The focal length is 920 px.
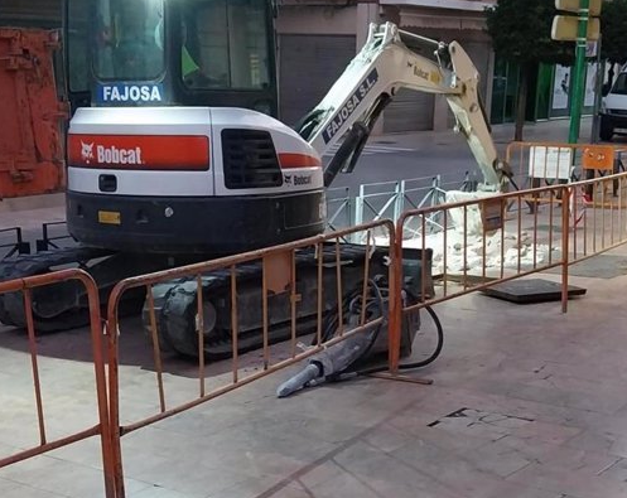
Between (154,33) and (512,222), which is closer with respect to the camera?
(154,33)

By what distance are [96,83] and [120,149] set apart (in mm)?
754

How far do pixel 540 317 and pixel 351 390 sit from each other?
282cm

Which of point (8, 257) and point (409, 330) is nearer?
point (409, 330)

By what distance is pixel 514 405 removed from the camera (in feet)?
20.8

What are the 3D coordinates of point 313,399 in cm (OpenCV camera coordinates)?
(0, 104, 644)

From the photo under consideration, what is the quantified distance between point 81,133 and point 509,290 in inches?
175

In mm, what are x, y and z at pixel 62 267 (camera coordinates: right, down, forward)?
(-2348, 177, 8592)

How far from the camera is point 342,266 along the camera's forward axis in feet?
28.1

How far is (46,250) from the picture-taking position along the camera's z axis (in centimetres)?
931

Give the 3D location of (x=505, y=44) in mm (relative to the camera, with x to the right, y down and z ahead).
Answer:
(5404, -5764, 26071)

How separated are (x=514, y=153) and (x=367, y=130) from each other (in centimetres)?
1440

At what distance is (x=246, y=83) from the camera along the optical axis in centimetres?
789

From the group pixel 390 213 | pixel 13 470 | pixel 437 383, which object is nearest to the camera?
pixel 13 470

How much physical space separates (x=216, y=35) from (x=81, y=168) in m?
1.63

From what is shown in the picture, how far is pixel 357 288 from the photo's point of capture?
8.20 metres

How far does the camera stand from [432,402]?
636cm

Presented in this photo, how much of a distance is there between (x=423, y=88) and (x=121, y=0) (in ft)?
13.1

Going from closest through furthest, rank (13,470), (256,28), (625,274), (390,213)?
(13,470), (256,28), (625,274), (390,213)

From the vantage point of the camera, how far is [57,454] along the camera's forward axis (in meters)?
5.49

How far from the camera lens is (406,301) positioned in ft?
23.8

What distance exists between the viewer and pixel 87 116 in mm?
7876

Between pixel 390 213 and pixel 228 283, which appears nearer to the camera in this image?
pixel 228 283
